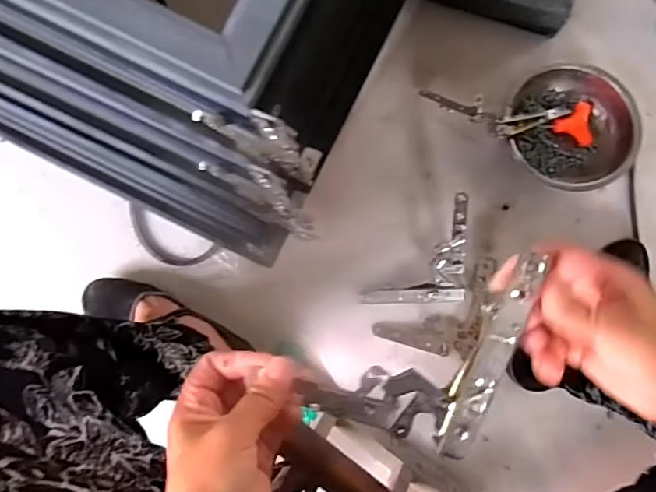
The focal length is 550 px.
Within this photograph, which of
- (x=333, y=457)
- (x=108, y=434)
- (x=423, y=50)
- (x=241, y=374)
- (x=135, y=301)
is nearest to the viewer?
(x=241, y=374)

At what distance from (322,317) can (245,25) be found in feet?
1.541

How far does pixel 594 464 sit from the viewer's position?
77.6 centimetres

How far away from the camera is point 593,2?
33.10 inches

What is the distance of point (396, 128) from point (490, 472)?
1.642 ft

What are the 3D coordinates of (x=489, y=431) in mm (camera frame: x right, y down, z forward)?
(227, 261, 776)

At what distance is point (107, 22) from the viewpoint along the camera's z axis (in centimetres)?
37.3

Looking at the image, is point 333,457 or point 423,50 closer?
point 333,457

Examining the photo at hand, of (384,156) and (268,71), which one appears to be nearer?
(268,71)

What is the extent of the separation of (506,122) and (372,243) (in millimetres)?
243

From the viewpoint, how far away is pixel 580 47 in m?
0.831

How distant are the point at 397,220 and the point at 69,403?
1.635 ft

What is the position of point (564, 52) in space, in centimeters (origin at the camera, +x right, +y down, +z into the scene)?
(35.0, -28.6, 81.8)

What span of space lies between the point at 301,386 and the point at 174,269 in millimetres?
457

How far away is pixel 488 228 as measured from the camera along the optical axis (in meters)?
0.800

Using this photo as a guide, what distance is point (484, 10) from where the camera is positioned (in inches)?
32.14

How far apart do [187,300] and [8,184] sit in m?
0.307

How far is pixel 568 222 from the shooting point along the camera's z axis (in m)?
0.800

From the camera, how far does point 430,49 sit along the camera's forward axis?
0.814m

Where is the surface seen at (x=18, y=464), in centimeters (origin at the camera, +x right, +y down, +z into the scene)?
(-18.9, 13.3, 33.8)

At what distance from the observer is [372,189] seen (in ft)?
2.563

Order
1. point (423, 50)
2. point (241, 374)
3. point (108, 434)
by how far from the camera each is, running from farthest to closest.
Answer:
point (423, 50) > point (108, 434) > point (241, 374)

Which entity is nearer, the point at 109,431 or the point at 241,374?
the point at 241,374
